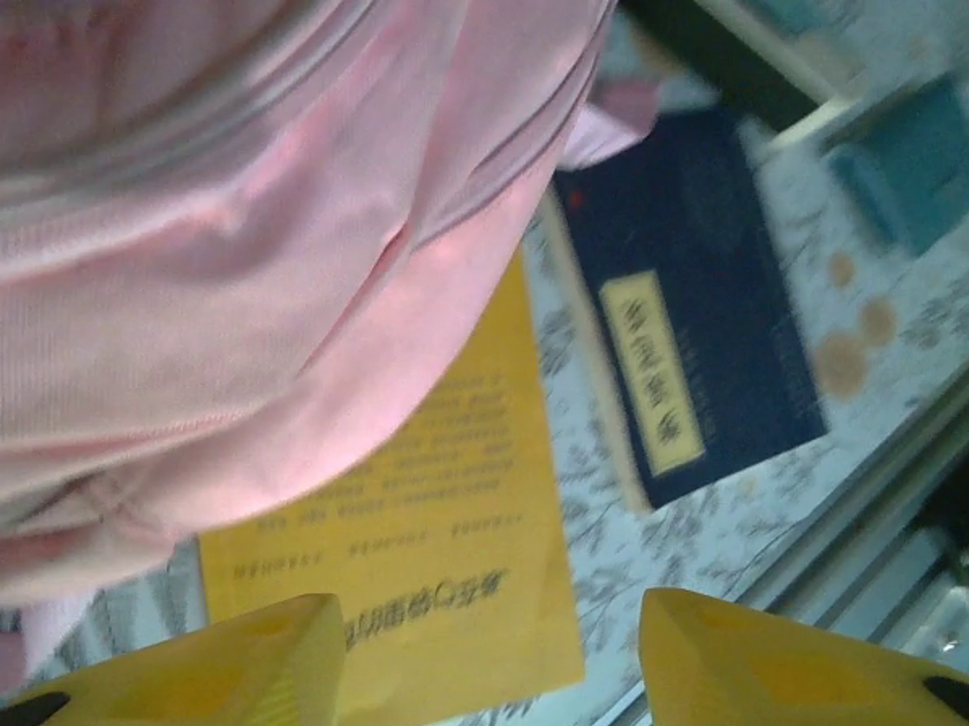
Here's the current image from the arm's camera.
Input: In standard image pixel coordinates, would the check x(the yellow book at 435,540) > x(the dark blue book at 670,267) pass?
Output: no
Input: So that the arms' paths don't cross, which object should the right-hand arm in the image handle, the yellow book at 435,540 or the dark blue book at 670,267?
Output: the dark blue book
